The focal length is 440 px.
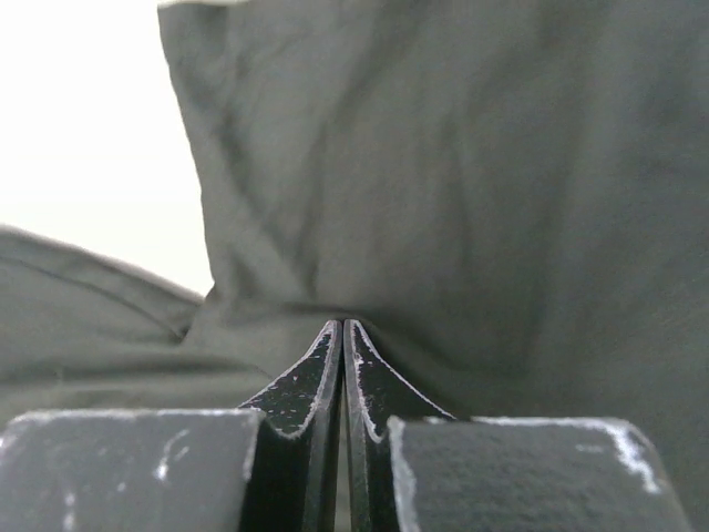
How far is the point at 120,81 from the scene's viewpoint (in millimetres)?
179

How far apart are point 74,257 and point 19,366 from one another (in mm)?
64

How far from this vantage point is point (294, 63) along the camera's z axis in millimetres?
145

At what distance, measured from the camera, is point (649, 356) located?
0.117m

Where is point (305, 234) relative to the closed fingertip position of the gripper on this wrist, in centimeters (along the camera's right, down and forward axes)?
(-1.4, -3.3, 0.5)

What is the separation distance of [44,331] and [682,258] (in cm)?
25.7

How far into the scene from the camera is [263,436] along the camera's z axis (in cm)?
3.3

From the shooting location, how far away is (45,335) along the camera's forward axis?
0.683ft

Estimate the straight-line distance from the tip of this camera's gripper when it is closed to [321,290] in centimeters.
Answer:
1.6

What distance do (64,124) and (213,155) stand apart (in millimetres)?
90

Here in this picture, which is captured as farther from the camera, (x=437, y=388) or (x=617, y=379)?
(x=437, y=388)

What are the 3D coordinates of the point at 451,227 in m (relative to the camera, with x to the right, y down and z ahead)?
(0.030, -0.013, 0.135)

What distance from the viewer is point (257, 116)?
0.153m

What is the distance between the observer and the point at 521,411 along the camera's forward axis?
0.137 meters

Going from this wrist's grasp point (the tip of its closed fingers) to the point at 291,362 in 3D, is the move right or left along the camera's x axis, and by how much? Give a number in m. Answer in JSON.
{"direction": "left", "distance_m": 0.020}

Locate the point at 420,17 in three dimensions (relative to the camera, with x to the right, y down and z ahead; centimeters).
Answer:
(2.0, -7.5, 12.8)

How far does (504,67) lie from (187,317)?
0.146 m

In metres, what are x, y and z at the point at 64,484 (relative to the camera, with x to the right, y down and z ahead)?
(-0.020, 0.015, 0.030)

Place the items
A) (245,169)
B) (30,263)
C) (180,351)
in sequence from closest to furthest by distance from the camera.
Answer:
1. (245,169)
2. (180,351)
3. (30,263)

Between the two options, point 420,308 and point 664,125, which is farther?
point 420,308

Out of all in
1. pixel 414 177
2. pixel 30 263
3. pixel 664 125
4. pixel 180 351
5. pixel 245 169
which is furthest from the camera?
pixel 30 263

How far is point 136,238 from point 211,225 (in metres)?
0.045

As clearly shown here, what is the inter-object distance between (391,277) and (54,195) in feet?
0.561

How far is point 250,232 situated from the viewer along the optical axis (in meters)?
0.159

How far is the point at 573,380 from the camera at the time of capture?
5.08 inches

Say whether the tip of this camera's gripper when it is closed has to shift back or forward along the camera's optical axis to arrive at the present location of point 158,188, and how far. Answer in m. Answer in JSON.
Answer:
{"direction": "forward", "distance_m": 0.029}

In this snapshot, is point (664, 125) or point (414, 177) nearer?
point (664, 125)
